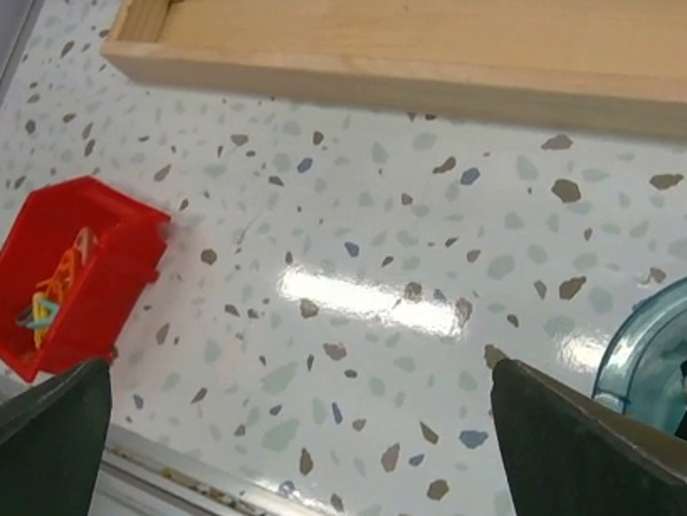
In this picture, how far from the camera is point column 529, row 175? No need to be exact.
0.49 metres.
Tell me how far into the scene point column 395, row 24 sits, measured from the camera. No need to be exact.
0.57 metres.
Point column 529, row 175 and point column 257, row 442: distance? No need to be exact.
0.29 metres.
What's the range from the camera to point column 531, row 32? No need to be exact.
0.52 metres.
If you measured from the camera, would point column 477, row 328 or point column 192, row 407 be closer?
Point column 477, row 328.
From this vantage point, how far off is point column 257, row 442? No need to be exact.
0.51 metres.
Straight-line distance, point column 477, row 328 to point column 192, row 407? No need to be exact.
0.25 metres.
What's the z-distance of point column 345, row 404 from the camera? No need to be exact.
0.49 metres.
